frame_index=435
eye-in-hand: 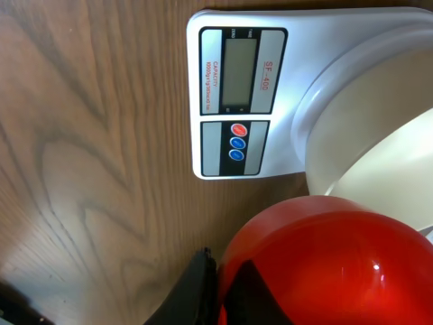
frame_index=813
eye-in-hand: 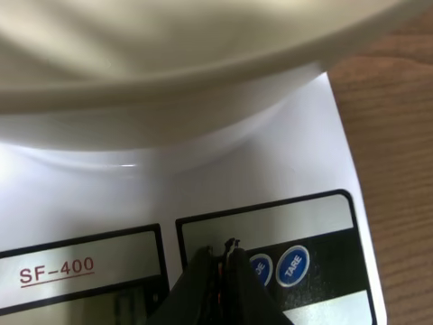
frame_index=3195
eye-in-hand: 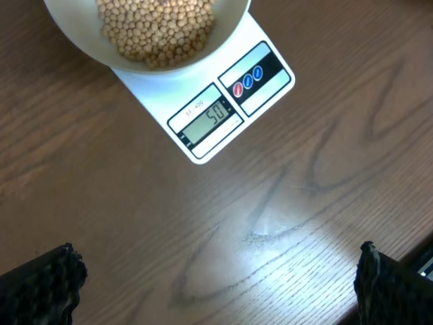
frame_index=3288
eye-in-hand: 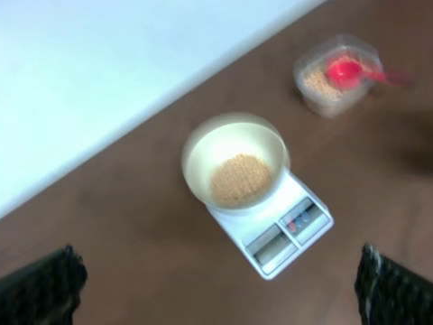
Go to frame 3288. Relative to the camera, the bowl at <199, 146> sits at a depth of 51.4 cm.
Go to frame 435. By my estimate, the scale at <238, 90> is 21.0 cm from the camera.
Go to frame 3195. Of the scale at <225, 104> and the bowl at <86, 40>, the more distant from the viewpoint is the scale.
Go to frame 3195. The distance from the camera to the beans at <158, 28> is 28.3 cm.
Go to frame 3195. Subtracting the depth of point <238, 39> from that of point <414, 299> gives -24.5 cm.
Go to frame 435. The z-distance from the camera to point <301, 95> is 21.8 cm.
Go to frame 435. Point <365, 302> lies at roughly 10.2 cm from the camera.
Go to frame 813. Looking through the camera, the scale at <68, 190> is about 10.0 cm away.
